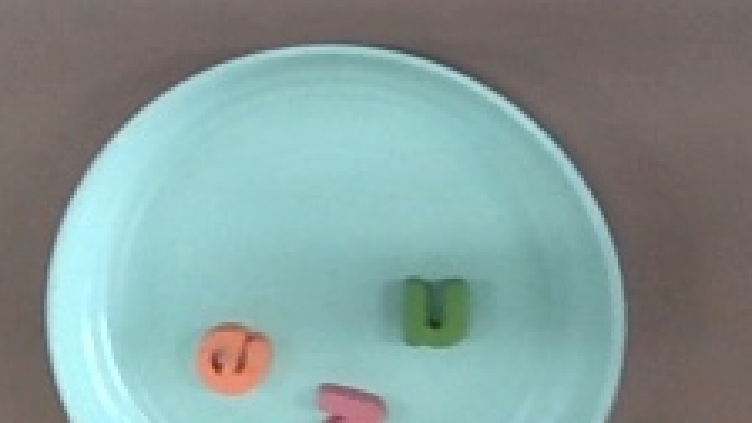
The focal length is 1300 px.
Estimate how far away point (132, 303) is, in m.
0.468
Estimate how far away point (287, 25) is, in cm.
45.0
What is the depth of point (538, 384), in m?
0.464
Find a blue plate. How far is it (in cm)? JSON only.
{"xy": [273, 196], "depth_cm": 46.1}
